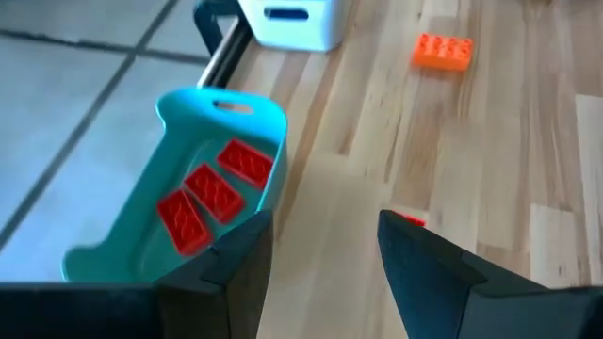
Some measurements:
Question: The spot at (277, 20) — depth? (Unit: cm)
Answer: 37.9 centimeters.

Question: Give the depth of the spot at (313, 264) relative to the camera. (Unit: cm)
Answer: 28.7 centimeters.

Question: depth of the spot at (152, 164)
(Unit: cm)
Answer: 31.1 centimeters.

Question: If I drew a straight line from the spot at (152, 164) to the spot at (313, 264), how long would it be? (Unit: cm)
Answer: 19.1 centimeters.

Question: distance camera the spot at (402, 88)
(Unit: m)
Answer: 0.364 meters.

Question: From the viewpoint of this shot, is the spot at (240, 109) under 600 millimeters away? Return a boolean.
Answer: True

